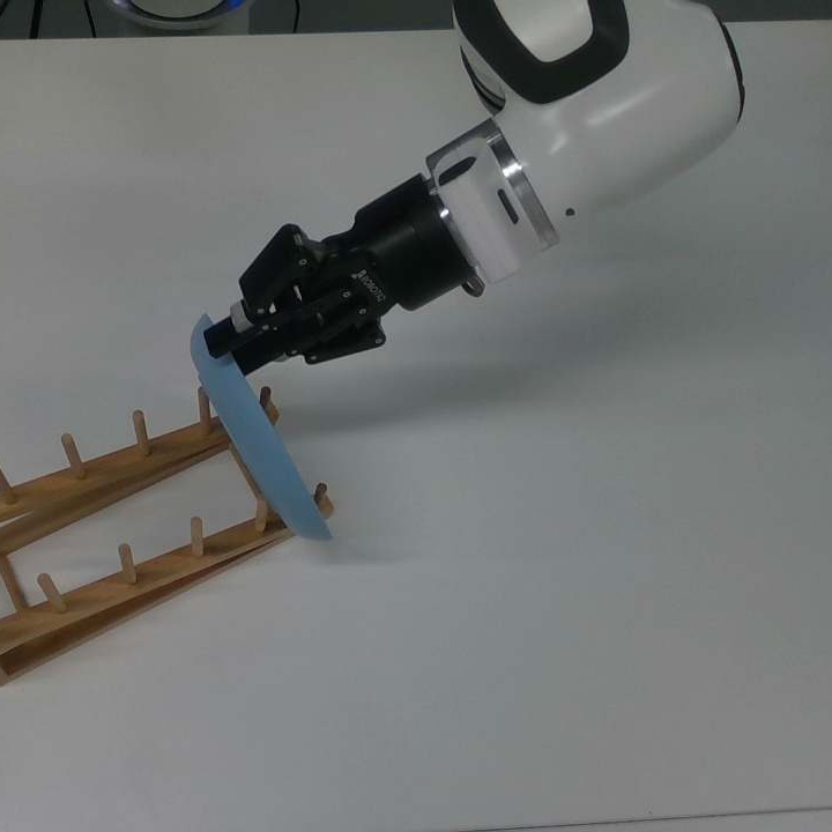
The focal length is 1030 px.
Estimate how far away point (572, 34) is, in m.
0.576
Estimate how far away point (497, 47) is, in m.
0.599
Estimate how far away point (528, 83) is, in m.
0.595
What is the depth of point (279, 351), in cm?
69.9
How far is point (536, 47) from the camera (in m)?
0.581
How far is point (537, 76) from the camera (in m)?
0.589
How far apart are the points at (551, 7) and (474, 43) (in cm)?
5.2
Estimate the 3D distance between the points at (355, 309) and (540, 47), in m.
0.192
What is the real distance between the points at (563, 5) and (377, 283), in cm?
19.5
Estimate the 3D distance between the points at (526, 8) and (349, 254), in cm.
17.1
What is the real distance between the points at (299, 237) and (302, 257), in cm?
1.3
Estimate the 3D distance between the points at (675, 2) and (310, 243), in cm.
24.6
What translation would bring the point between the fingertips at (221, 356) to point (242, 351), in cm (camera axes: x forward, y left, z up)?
1.1, -1.4, 0.4
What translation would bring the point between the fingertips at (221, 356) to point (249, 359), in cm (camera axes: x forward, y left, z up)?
0.6, -1.9, -0.2
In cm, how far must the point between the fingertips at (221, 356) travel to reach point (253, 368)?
2.4
